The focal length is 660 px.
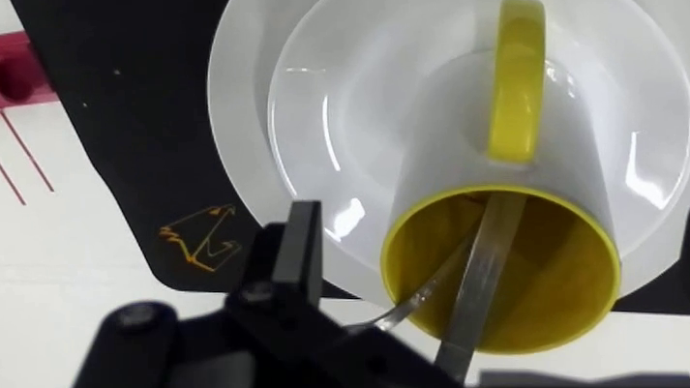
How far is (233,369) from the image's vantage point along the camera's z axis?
4.39 inches

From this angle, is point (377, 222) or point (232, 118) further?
point (377, 222)

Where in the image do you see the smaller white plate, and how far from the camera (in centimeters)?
[360, 105], 31.1 centimeters

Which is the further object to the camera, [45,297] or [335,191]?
[45,297]

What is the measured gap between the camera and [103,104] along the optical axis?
37.3 centimetres

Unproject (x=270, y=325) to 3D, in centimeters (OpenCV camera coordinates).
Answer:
(-1.2, 2.1, 10.9)

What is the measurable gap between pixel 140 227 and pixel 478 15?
265 mm

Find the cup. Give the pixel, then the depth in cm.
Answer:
(443, 148), 23.3 cm

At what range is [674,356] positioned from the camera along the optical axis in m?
0.387

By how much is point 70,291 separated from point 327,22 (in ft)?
1.098

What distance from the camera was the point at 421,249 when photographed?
258 mm

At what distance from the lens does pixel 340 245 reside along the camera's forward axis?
0.366 meters

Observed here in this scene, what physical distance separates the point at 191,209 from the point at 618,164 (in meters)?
0.247

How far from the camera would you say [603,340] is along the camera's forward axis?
0.391 meters

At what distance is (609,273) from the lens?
0.730ft

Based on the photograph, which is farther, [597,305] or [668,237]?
[668,237]

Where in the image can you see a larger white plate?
[243, 48]

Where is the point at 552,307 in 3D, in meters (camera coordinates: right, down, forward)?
(0.078, 0.042, 0.250)

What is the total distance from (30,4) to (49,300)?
10.25 inches

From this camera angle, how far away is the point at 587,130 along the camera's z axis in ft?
0.871
